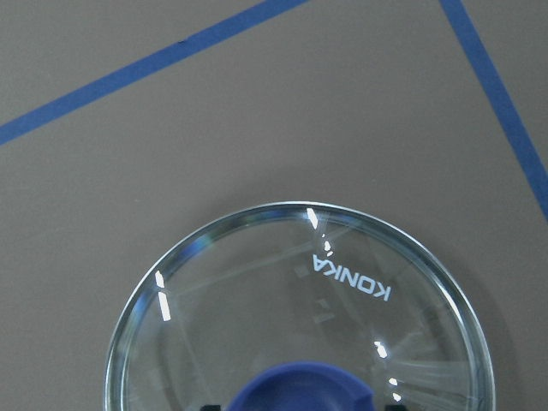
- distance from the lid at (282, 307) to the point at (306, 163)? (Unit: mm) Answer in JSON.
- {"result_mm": 76}
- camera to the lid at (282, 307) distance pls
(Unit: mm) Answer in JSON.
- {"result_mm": 203}
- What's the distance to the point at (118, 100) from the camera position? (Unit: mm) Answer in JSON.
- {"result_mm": 216}
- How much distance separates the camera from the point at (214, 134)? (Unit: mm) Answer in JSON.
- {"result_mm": 212}
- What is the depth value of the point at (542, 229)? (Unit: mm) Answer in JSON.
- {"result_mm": 198}
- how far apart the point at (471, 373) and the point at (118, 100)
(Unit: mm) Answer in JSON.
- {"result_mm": 227}
